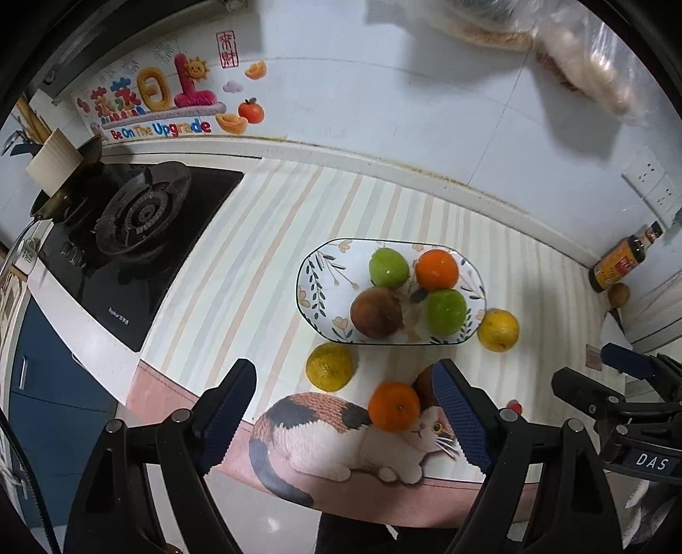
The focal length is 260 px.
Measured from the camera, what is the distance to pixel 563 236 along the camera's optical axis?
415 mm

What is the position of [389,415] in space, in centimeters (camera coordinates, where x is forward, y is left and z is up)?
(27.0, -5.3, -14.4)

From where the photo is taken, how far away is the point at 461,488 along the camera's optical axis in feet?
0.860

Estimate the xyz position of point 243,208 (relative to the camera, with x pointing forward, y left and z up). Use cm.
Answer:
(44.4, 18.4, 15.1)

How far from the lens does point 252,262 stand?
1.306 feet

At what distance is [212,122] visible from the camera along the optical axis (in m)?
0.453

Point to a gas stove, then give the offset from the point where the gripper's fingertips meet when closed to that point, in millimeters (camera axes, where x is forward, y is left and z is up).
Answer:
(140,216), offset (283, 426, 188)

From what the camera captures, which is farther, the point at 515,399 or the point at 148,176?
the point at 148,176

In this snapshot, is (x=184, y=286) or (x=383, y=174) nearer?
(x=184, y=286)

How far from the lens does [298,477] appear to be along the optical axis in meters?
0.271

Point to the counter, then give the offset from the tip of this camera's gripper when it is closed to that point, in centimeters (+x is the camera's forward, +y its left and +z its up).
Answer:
(264, 238), offset (28.7, 13.1, 11.9)

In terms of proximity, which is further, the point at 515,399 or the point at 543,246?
the point at 543,246

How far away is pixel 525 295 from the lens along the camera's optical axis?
1.295ft

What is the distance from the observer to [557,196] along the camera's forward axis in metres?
0.352

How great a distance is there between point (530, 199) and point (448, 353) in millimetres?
347

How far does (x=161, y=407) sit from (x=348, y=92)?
575 mm

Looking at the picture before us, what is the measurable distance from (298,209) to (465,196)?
319mm

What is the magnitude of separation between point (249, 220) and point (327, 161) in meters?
0.196

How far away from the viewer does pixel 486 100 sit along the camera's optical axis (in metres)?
0.273
